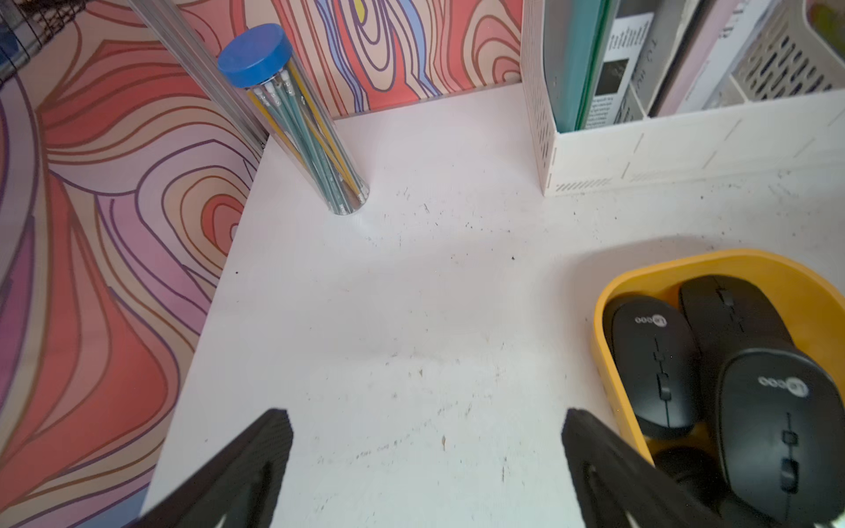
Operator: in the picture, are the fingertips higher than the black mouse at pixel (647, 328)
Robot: No.
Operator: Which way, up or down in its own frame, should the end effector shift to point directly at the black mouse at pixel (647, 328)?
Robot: In gripper coordinates, the vertical direction toward the black mouse at pixel (647, 328) is down.
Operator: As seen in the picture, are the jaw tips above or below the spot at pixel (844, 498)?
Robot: In the picture, the jaw tips are above the spot at pixel (844, 498).
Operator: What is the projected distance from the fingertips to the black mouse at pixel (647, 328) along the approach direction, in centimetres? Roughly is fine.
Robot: Depth-wise, along the approach, the black mouse at pixel (647, 328) lies in front of the fingers by 12 cm.
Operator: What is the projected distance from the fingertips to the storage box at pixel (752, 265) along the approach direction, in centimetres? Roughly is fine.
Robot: Depth-wise, along the approach, the storage box at pixel (752, 265) lies in front of the fingers by 14 cm.
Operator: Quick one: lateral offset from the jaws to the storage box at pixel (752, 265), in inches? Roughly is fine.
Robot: With respect to the gripper tips, the lateral displacement of the storage box at pixel (752, 265) is 10 in to the right.
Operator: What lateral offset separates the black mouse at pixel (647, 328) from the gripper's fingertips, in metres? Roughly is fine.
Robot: With respect to the gripper tips, the lateral displacement of the black mouse at pixel (647, 328) is 0.18 m to the right.
